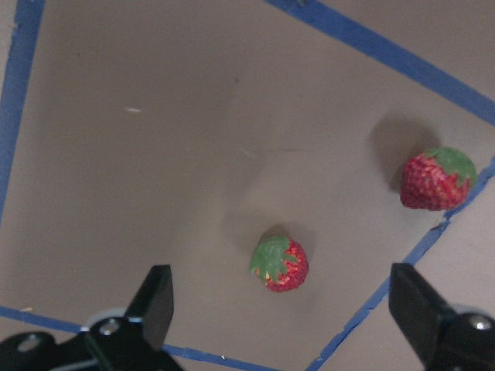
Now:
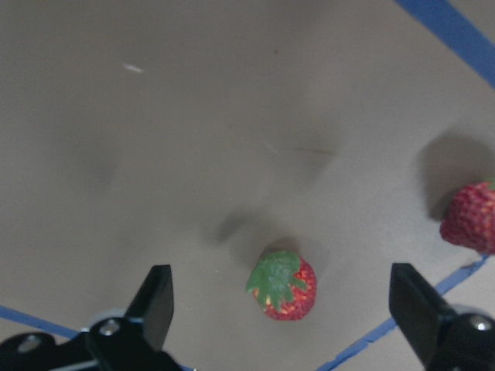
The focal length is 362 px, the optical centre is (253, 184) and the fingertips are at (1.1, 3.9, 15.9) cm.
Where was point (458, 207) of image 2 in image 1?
[406, 176]
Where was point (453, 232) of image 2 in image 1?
[407, 197]
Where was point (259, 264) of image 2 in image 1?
[257, 248]
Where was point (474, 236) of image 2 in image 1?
[420, 196]
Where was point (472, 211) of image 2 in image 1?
[415, 177]
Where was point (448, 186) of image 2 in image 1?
[397, 161]
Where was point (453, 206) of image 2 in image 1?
[403, 176]
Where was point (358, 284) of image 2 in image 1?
[346, 257]
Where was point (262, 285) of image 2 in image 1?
[261, 264]
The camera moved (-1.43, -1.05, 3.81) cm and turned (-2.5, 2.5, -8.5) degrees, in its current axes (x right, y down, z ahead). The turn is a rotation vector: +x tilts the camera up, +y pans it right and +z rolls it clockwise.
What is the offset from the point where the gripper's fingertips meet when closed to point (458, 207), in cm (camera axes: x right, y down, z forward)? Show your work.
In image 1: (406, 176)
Lens distortion: small
With the camera's turn undone = (406, 176) rotated by (2.5, -2.5, 8.5) degrees = (389, 182)
Disparity in x = 389 - 458 = -69 px
Pixels from centre = 389 - 253 = 136 px
Depth = (focal length * move right - pixels from centre * move ahead) / disparity = (362 * (-1.43) - 136 * 3.81) / (-69) = (-517.66 - 518.16) / (-69) = -1035.82 / (-69) = 15.0 cm
Right of the camera = (x - centre x) * depth / focal length = (458 - 253) * 15.0 / 362 = 8.5 cm
Down from the camera = (y - centre y) * depth / focal length = (207 - 184) * 15.0 / 362 = 1.0 cm
From the fingertips = (right, down, depth) - fingertips = (8.5, 1.0, 15.0) - (1.1, 3.9, 15.9) = (7.4, -2.9, -0.9) cm
Between the fingers? no
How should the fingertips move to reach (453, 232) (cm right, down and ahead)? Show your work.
In image 1: (407, 197)
Lens distortion: small
With the camera's turn undone = (407, 197) rotated by (2.5, -2.5, 8.5) degrees = (386, 202)
Disparity in x = 386 - 453 = -67 px
Pixels from centre = 386 - 253 = 133 px
Depth = (focal length * move right - pixels from centre * move ahead) / disparity = (362 * (-1.43) - 133 * 3.81) / (-67) = (-517.66 - 506.73) / (-67) = -1024.39 / (-67) = 15.3 cm
Right of the camera = (x - centre x) * depth / focal length = (453 - 253) * 15.3 / 362 = 8.5 cm
Down from the camera = (y - centre y) * depth / focal length = (232 - 184) * 15.3 / 362 = 2.0 cm
From the fingertips = (right, down, depth) - fingertips = (8.5, 2.0, 15.3) - (1.1, 3.9, 15.9) = (7.4, -1.9, -0.6) cm
Between the fingers? no
